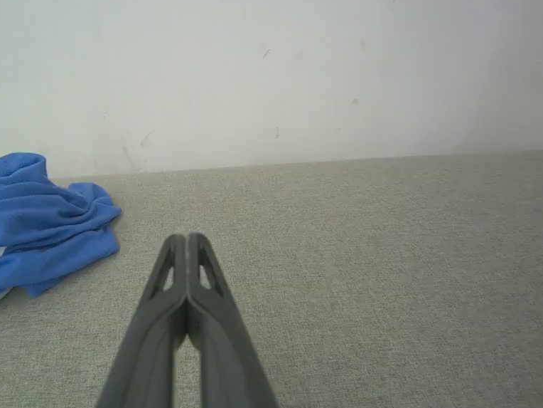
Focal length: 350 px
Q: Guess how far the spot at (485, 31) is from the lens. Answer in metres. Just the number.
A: 0.590
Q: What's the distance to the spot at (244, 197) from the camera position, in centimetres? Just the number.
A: 40.3
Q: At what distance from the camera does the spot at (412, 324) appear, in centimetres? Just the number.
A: 27.7
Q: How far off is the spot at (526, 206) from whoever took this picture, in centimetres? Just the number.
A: 42.8
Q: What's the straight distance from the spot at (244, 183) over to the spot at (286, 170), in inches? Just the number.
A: 2.7
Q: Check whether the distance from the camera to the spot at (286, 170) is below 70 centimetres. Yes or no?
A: Yes.
